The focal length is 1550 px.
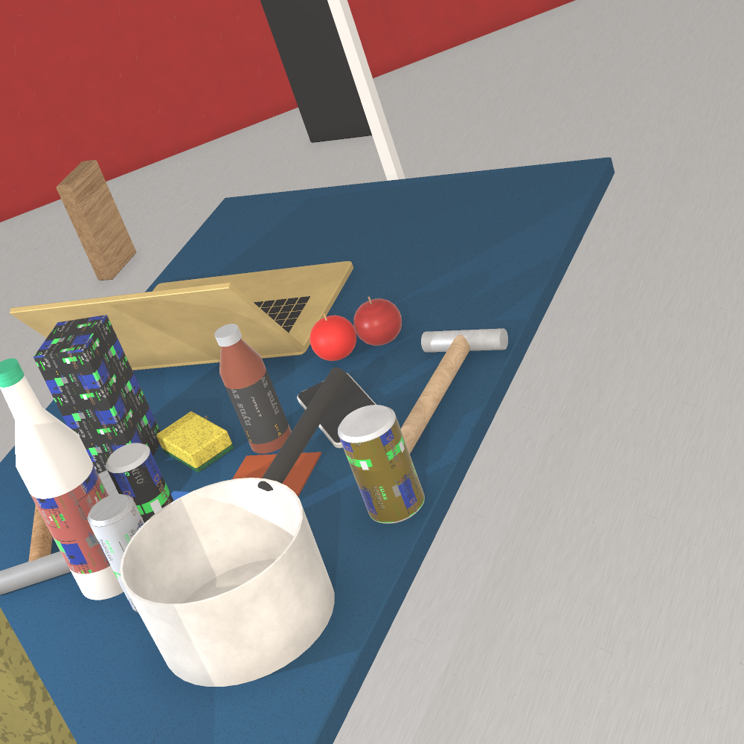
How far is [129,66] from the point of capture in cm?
517.5

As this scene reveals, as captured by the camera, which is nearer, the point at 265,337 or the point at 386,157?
the point at 265,337

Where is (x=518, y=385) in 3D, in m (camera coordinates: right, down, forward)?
(0.331, 0.029, 3.500)

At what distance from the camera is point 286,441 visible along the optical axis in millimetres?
1694

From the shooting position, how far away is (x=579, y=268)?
3855 millimetres

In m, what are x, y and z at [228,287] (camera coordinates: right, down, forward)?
(-0.179, -0.105, 1.925)

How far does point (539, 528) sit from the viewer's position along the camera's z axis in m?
3.051

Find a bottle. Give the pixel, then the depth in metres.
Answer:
(251, 392), 1.878 metres

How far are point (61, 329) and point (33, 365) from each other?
2.456m

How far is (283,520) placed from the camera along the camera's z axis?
5.526ft

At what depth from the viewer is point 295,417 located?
1.975m

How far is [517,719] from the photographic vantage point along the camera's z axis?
103.97 inches

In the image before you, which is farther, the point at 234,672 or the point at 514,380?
the point at 514,380

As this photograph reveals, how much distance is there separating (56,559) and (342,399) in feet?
1.328

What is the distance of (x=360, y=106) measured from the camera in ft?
16.104

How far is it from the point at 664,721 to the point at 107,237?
2628mm

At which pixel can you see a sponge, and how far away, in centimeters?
[195,441], 194.2 centimeters

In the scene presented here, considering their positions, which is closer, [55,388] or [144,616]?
[144,616]

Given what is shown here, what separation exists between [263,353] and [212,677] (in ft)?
2.079
